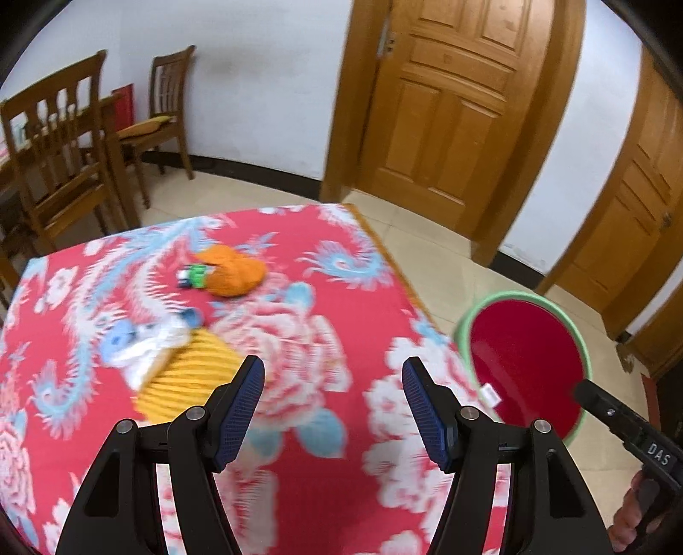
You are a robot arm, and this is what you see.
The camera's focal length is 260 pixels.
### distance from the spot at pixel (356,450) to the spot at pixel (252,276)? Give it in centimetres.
17.2 centimetres

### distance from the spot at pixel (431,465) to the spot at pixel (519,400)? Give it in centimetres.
38.1 centimetres

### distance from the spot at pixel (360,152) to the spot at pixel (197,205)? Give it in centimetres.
97.5 centimetres

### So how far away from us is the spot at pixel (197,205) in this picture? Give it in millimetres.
1277 millimetres

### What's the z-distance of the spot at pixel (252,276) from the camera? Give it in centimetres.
23.4 centimetres

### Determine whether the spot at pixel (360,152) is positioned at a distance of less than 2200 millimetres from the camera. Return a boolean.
true

